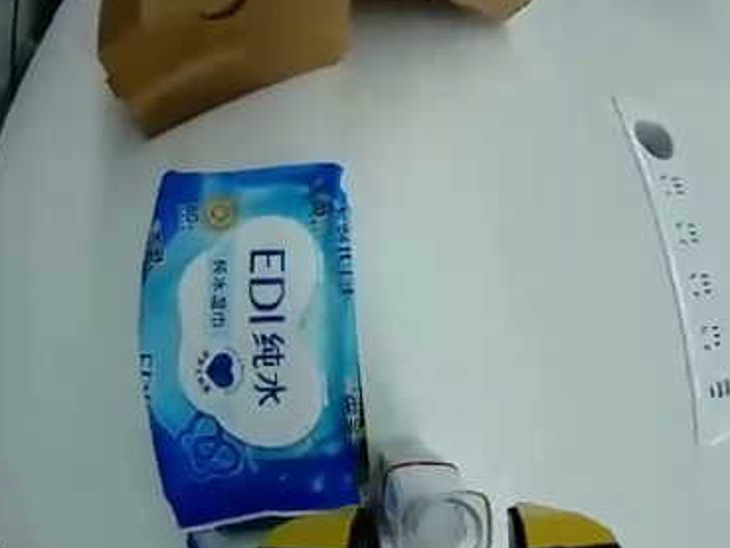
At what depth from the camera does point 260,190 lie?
21.1 cm

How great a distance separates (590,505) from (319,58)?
350 mm

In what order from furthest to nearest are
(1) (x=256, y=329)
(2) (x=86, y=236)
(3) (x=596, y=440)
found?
(2) (x=86, y=236) > (3) (x=596, y=440) > (1) (x=256, y=329)

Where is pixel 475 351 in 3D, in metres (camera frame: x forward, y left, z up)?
(0.230, -0.063, -0.044)

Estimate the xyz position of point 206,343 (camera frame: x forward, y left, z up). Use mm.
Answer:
(192, 78, -31)

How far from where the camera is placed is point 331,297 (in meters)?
0.20

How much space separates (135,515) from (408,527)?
0.664ft

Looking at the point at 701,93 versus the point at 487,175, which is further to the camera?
the point at 701,93

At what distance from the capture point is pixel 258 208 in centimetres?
20.9

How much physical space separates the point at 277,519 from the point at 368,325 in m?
0.12

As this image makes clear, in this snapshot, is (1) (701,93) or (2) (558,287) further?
(1) (701,93)

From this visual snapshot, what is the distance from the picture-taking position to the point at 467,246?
0.809 ft

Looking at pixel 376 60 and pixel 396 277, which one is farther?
pixel 376 60

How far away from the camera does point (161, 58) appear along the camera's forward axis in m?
0.21

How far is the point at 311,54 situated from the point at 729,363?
38.9 cm

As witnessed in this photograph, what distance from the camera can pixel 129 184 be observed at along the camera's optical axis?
25.7 centimetres

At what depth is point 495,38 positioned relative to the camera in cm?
29.9

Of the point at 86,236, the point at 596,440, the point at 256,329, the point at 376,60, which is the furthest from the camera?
the point at 376,60

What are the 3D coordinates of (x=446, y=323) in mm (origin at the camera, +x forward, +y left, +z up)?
(234, -46, -28)

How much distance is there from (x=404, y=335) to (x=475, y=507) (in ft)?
0.45

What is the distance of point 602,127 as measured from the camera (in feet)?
0.91

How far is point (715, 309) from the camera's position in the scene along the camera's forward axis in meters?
0.24

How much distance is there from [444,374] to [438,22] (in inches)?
11.01
